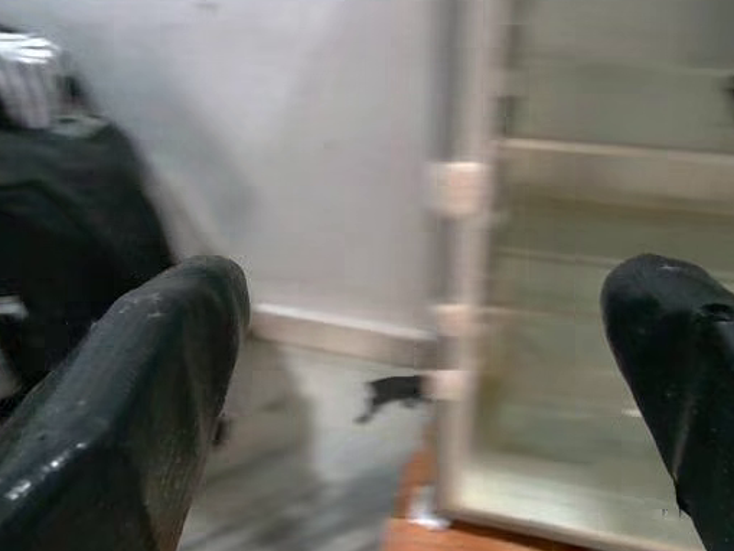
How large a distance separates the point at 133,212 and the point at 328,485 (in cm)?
52.5

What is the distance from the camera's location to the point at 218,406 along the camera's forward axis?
9.1cm

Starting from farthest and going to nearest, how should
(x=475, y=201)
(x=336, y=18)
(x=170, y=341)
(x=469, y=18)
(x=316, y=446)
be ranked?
(x=316, y=446)
(x=336, y=18)
(x=475, y=201)
(x=469, y=18)
(x=170, y=341)

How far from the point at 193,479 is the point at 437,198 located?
381mm

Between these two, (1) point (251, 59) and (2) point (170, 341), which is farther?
(1) point (251, 59)

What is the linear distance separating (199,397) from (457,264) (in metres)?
0.412

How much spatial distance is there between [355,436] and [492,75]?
0.789 m

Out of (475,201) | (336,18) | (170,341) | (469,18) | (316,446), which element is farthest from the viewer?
(316,446)

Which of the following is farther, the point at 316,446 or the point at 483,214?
the point at 316,446

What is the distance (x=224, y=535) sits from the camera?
92.9cm

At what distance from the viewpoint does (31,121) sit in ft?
2.861

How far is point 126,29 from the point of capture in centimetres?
93.0

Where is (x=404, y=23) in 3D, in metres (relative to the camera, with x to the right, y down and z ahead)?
(0.053, -0.356, 0.820)

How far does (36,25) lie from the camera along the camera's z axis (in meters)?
0.975

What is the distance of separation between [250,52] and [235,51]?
0.93 inches

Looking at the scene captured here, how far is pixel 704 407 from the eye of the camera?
0.237ft

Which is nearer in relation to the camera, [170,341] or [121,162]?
[170,341]

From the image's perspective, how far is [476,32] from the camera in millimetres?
370

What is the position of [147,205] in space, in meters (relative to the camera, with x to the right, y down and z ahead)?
(-0.317, -0.101, 0.861)

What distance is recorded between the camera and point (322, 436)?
1.055 meters

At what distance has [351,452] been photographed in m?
1.022

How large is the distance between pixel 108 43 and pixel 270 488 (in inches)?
30.27

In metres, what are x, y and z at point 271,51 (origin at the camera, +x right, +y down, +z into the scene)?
(-0.145, -0.340, 0.889)
